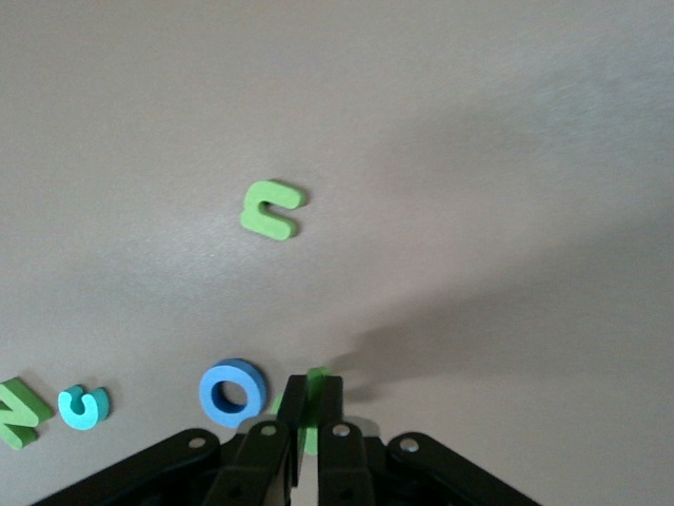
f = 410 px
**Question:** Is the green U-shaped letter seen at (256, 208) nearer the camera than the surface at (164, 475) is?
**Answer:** nope

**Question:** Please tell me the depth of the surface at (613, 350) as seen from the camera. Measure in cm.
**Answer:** 16.7 cm

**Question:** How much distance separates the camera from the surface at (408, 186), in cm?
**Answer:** 17.2 cm

